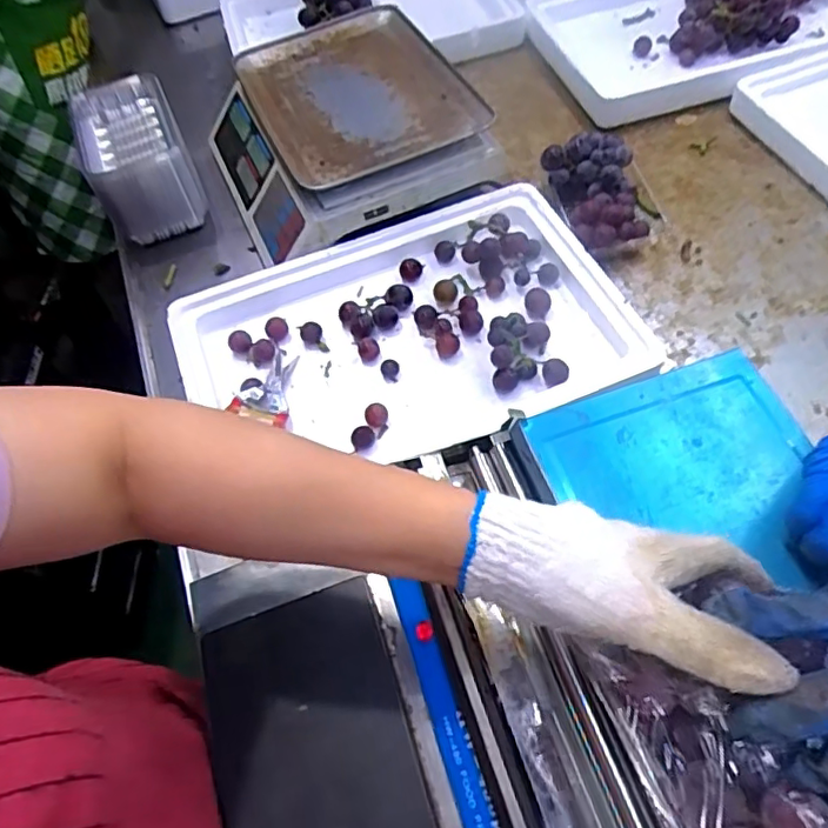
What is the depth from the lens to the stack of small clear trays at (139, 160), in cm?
86.6
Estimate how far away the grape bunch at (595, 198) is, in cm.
78.5
